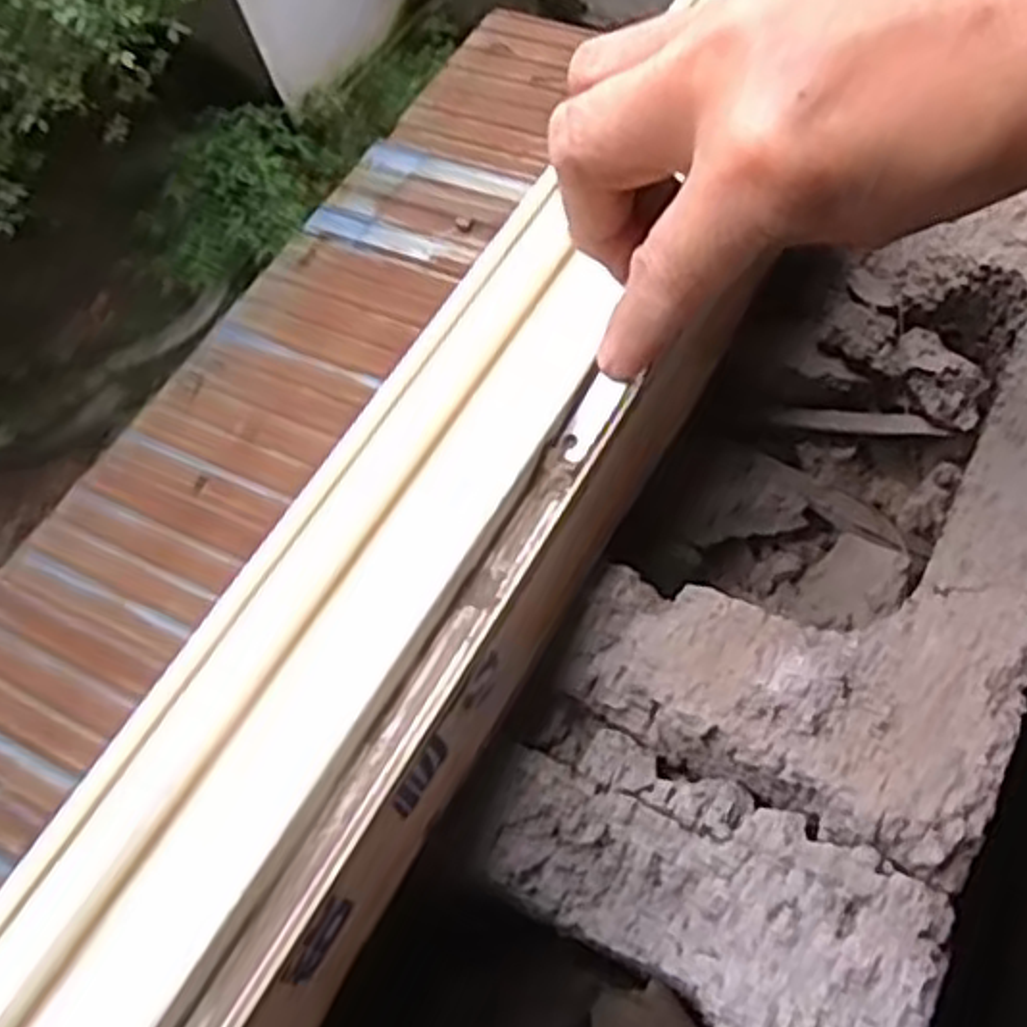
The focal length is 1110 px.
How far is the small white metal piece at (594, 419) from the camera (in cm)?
28.9
